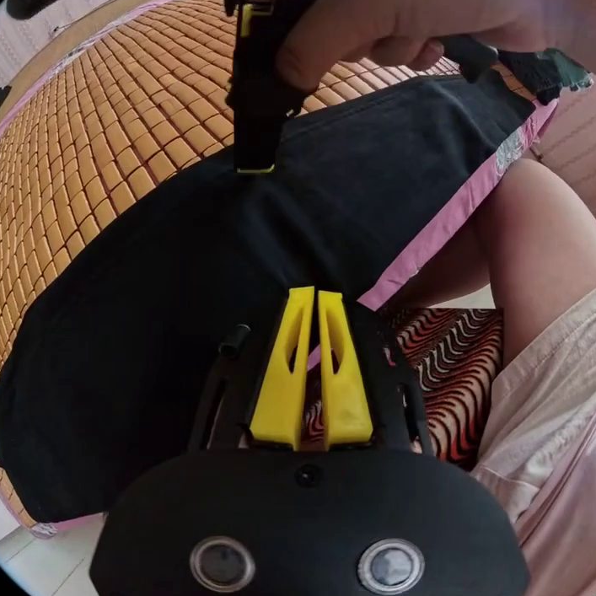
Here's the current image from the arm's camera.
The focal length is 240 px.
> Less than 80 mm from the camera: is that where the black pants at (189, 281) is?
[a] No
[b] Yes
[a] No
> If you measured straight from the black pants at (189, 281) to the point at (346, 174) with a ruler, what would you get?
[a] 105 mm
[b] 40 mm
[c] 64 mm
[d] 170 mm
[d] 170 mm
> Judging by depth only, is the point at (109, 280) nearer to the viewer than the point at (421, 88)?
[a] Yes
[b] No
[a] Yes
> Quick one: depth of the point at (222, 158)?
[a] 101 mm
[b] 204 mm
[b] 204 mm
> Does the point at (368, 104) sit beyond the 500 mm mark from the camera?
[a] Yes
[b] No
[b] No
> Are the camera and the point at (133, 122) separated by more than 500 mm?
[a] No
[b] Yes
[a] No
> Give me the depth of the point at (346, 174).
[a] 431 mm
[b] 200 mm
[b] 200 mm
